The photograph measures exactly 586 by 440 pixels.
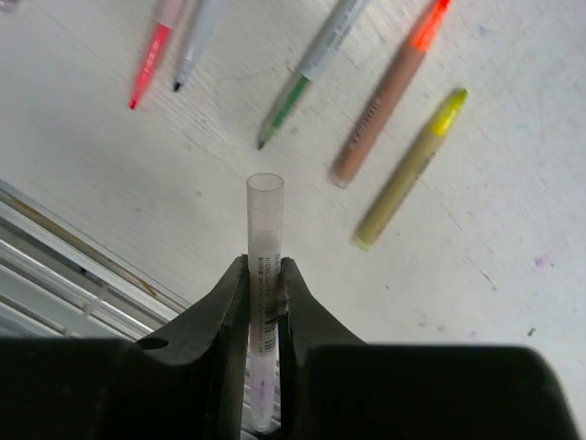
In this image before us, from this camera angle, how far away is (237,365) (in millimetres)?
101

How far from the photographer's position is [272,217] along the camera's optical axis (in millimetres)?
117

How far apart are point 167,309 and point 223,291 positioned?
19.4 centimetres

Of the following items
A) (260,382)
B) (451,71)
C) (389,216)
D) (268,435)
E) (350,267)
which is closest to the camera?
(260,382)

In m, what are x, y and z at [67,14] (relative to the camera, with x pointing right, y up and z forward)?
(-0.104, 0.095, 0.188)

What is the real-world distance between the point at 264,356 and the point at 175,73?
142 mm

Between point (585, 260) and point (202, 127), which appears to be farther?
point (585, 260)

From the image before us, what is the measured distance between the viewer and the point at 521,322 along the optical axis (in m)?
0.317

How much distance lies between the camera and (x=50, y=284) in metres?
0.269

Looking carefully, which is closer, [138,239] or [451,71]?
[451,71]

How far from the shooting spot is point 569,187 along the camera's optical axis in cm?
25.7

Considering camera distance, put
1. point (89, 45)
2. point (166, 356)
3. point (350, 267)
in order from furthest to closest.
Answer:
point (350, 267), point (89, 45), point (166, 356)

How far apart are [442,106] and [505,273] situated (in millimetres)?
135

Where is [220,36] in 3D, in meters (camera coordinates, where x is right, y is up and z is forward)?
(-0.035, 0.088, 0.198)

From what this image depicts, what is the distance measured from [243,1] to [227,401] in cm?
17.5

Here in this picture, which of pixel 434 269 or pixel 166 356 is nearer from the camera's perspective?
pixel 166 356

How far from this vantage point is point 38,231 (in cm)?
24.7

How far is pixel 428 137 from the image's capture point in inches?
8.95

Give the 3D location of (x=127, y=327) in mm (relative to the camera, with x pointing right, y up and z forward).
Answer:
(-119, -77, 293)

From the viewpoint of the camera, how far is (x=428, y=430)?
31 millimetres

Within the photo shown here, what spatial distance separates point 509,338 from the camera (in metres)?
0.325

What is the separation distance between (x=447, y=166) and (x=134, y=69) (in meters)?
0.179

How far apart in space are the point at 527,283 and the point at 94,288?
30.0cm
